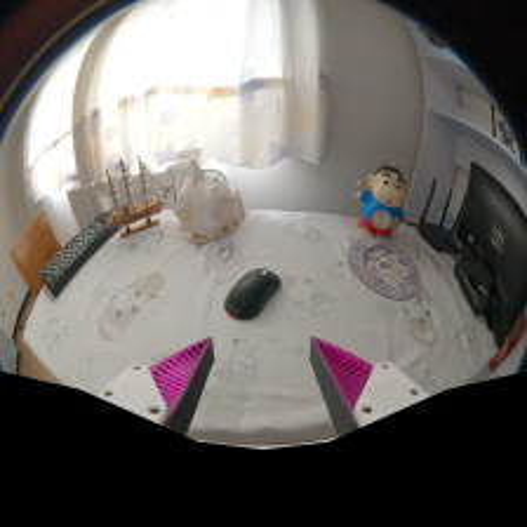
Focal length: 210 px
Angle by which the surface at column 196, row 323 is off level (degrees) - 0 degrees
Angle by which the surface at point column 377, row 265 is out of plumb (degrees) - 88 degrees
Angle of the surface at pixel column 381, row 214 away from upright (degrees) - 3 degrees
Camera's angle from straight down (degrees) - 47 degrees
